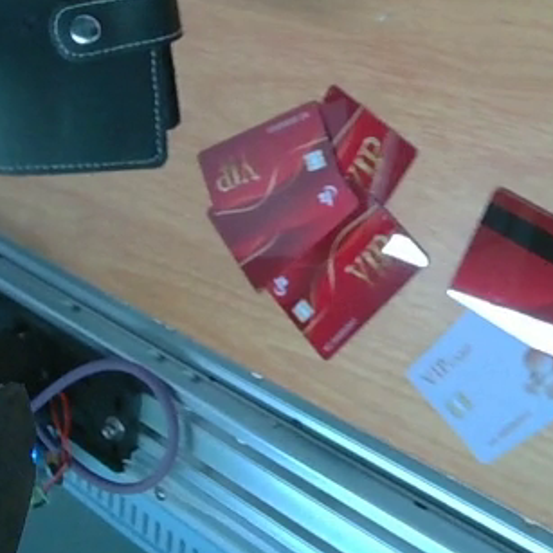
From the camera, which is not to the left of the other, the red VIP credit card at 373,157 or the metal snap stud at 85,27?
The red VIP credit card.

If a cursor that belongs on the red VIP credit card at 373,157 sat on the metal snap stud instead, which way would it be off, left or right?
Left.

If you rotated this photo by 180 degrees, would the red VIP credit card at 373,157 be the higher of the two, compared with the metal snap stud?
Yes.

